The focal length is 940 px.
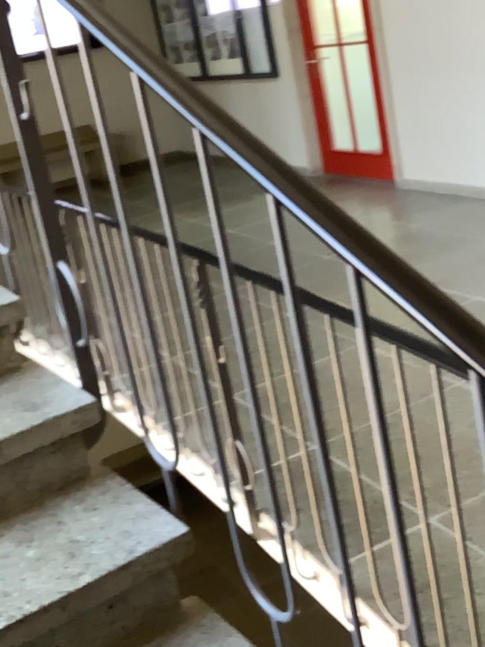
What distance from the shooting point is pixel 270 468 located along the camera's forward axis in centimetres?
323

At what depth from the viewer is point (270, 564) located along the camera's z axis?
311 cm

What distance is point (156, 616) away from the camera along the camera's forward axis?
1646 mm

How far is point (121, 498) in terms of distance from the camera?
1.77 metres

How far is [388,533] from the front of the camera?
78.0 inches

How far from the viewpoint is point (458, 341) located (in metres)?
0.99

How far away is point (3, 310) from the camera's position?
2.04 meters

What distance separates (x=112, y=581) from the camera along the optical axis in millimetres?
1565

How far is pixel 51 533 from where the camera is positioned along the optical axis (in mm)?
1680
